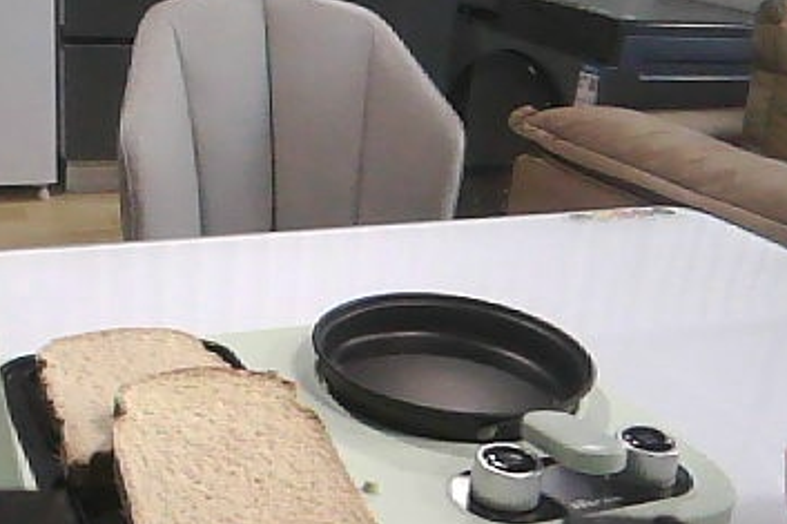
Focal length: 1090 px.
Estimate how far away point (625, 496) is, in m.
0.538
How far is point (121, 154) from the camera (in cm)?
135.3
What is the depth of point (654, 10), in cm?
233.4
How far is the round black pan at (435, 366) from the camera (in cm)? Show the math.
Actual size ≈ 16.1 cm
Edges: (315, 350), (591, 385)
Size in the image = √((591 - 315)² + (385 - 350)²) = 278 px
Depth = focal length · actual size / size in the image = 1090 · 16.1 / 278 = 63.1 cm
